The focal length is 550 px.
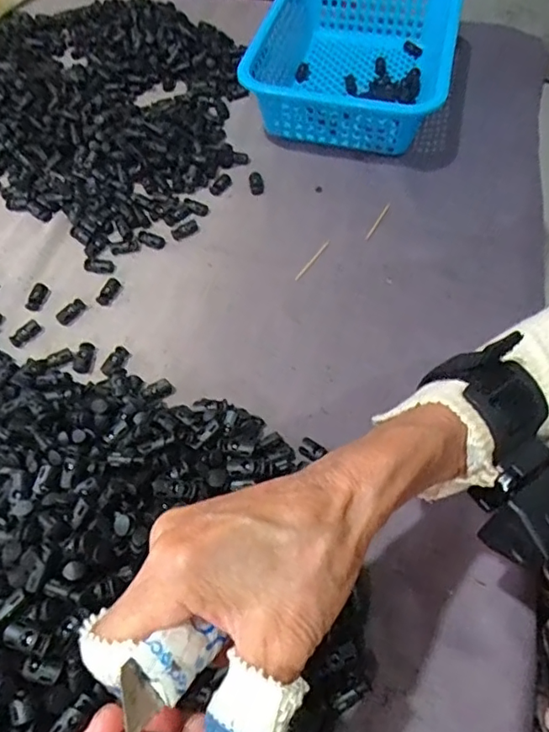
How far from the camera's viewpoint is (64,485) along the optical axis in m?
0.368

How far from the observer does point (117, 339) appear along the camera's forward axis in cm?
49.4

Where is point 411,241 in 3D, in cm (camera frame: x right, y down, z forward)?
(13.8, -12.5, 54.8)

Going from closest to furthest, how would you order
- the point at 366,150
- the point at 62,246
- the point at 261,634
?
the point at 261,634, the point at 62,246, the point at 366,150

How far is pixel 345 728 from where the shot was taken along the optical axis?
0.333 metres

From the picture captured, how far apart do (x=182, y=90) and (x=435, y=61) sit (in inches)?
12.34

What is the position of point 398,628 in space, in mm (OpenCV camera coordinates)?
(81, 171, 358)

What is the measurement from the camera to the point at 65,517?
352mm

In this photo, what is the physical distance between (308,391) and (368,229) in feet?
0.677

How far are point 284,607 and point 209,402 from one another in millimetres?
264

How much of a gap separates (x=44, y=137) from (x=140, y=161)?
0.388ft

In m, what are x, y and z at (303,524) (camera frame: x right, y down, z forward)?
(0.011, 0.058, 0.201)

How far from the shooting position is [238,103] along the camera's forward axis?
2.211 ft

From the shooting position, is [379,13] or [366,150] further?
[379,13]

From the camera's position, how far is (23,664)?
11.91 inches

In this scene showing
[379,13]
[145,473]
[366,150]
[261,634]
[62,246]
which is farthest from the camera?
[379,13]

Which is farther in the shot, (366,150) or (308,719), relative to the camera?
(366,150)

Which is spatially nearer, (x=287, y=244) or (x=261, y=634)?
(x=261, y=634)

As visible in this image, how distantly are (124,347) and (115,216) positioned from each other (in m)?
0.164

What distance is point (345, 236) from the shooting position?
0.561 metres

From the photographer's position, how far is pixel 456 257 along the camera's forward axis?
53.8 centimetres

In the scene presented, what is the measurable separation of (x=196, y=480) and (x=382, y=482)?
0.630 feet

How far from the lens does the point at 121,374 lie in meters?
0.456
